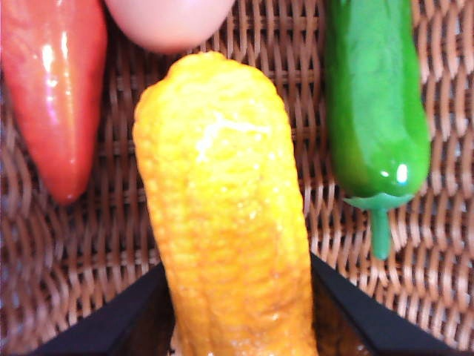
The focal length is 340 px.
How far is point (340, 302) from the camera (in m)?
0.084
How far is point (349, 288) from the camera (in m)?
0.090
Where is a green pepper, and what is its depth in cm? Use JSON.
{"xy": [378, 111], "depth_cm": 11.3}
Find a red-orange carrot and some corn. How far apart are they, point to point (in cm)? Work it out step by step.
Red-orange carrot: pixel (51, 96), depth ≈ 10.5 cm
Corn: pixel (229, 207), depth ≈ 7.9 cm
Gap across the image ≈ 6.5 cm
Depth gap = 10.5 - 7.9 = 2.6 cm
Distance = √(gap across the image² + depth gap²) = √(6.5² + 2.6²) = 7.0 cm
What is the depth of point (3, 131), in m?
0.122
